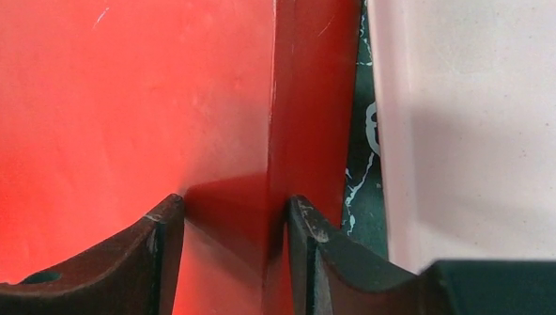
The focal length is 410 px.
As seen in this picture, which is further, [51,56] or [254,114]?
[51,56]

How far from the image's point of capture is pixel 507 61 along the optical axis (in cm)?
14.1

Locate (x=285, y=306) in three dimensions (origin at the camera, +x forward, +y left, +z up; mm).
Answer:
(152, -3, -55)

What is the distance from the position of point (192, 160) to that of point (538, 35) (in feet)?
0.396

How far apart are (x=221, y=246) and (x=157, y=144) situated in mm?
43

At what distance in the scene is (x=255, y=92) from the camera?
12.0 cm

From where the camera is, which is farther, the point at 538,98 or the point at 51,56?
the point at 51,56

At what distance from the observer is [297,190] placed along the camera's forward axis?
143 millimetres

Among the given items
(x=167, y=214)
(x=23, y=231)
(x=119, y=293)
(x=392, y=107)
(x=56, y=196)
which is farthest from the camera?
(x=23, y=231)

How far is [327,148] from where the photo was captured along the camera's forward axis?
0.158 meters

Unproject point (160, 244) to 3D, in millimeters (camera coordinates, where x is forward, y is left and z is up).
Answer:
(104, 31, -23)

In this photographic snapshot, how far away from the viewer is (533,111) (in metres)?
0.141

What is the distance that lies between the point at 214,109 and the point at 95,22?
6.3 centimetres

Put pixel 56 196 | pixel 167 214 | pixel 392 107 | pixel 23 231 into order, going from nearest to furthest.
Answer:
pixel 167 214
pixel 392 107
pixel 56 196
pixel 23 231

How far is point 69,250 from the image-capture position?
19.4cm

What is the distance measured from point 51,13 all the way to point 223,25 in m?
0.088

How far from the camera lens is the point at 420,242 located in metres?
0.172

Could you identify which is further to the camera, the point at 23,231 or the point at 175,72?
the point at 23,231

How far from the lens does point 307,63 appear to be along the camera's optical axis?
132mm

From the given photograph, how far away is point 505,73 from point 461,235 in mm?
63

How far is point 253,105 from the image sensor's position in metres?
0.122

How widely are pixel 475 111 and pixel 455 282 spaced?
13.1cm

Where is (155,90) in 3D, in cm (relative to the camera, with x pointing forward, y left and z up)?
(14.0, 4.3, 2.3)
